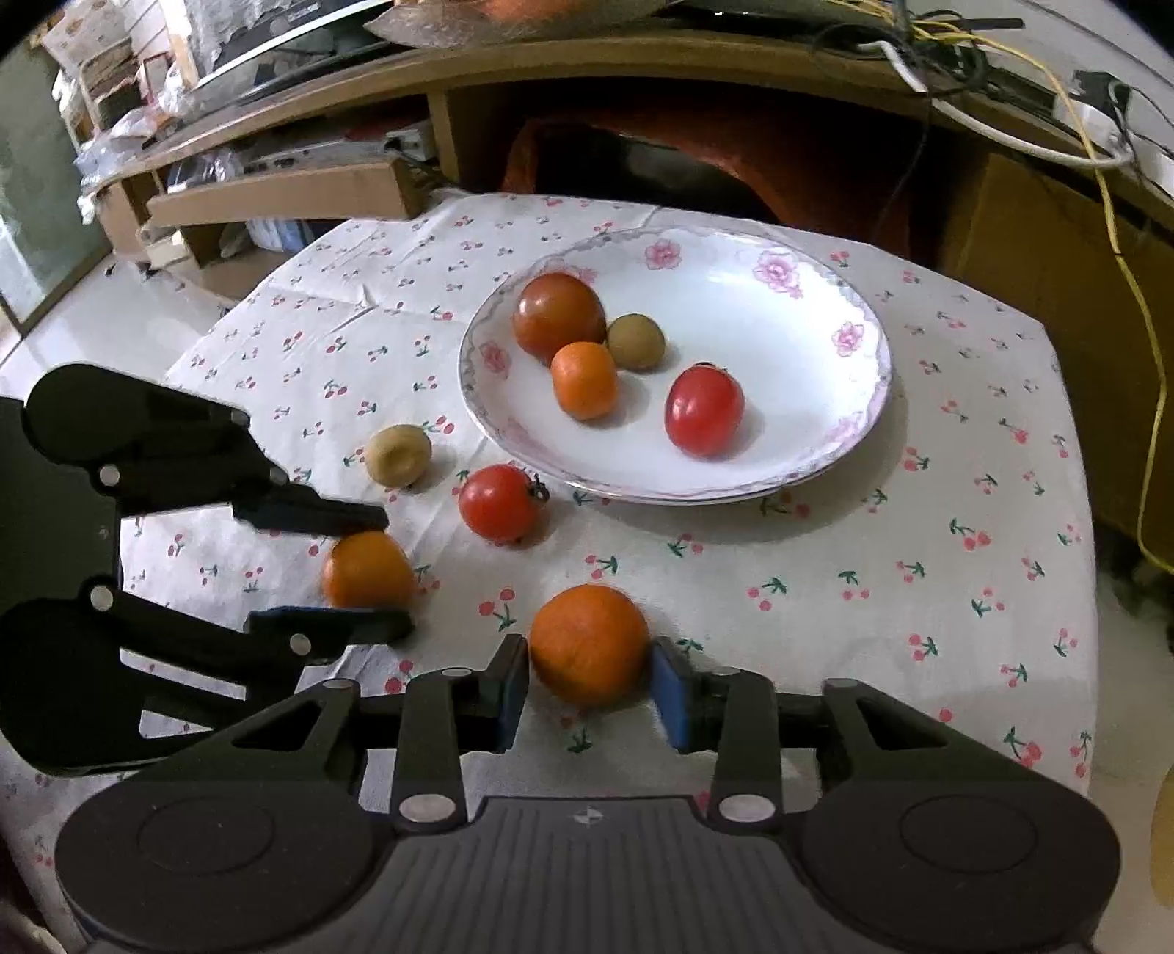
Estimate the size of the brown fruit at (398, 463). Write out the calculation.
True size ≈ 2.7 cm
Edge pixels: (398, 424), (398, 489)
Apparent size = 489 - 424 = 65 px
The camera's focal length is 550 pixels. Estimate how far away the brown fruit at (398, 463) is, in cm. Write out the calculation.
Depth = focal length · true size / apparent size = 550 · 2.7 / 65 = 22.8 cm
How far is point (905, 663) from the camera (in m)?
0.16
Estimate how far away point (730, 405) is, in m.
0.19
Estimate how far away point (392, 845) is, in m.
0.05
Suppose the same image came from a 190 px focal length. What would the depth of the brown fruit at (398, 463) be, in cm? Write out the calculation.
Depth = focal length · true size / apparent size = 190 · 2.7 / 65 = 7.9 cm
